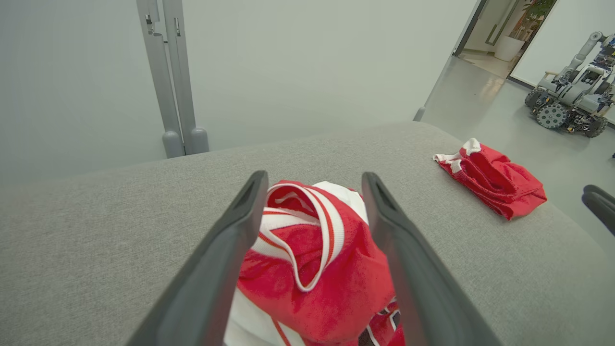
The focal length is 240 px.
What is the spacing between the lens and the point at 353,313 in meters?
0.137

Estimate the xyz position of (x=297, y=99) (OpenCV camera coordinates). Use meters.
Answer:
(-0.027, -0.204, 0.726)

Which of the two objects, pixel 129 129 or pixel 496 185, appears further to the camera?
pixel 129 129

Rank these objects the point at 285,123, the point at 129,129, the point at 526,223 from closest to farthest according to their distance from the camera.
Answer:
1. the point at 526,223
2. the point at 129,129
3. the point at 285,123

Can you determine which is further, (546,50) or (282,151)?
(546,50)

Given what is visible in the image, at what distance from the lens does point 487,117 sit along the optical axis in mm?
2050

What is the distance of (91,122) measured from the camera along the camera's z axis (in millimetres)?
501

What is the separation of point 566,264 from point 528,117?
8.813 feet

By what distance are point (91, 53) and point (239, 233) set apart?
0.580 meters

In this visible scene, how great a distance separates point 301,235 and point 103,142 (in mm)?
613

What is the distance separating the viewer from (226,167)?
35.2cm

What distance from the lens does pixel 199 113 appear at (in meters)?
0.611

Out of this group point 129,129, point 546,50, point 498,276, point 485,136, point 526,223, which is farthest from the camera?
point 546,50

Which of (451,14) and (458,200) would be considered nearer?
(458,200)

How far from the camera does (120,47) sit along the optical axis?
17.75 inches

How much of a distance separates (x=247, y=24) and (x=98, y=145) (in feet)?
1.478

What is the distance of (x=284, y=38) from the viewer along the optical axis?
59.3 cm

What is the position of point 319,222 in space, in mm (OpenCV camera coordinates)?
(10, 41, 167)

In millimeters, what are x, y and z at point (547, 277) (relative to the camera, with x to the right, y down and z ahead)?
(330, 155, 303)

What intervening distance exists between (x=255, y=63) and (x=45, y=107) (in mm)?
447

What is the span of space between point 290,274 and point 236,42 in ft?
1.816

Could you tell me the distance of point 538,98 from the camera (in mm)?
2185

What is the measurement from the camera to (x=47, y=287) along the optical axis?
188 mm
